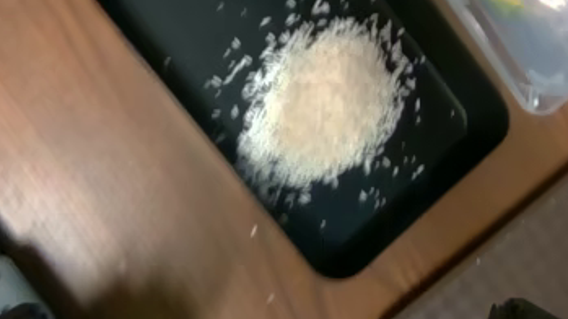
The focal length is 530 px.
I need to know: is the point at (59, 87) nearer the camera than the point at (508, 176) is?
yes
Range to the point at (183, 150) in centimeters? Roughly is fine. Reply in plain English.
Seen from the camera, the point at (183, 150) lies at a depth of 38 cm.
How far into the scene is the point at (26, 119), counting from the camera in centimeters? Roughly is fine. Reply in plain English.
From the lens, the point at (26, 119) is about 35 cm away.
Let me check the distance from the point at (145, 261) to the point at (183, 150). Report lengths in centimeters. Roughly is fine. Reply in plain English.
Measured in 3D, the distance from the point at (145, 261) to the point at (183, 150) is 8 cm.
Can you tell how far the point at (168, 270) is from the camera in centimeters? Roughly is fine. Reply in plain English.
From the lens, the point at (168, 270) is about 38 cm away.
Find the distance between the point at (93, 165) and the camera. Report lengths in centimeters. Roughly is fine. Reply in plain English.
From the lens, the point at (93, 165) is about 36 cm away.
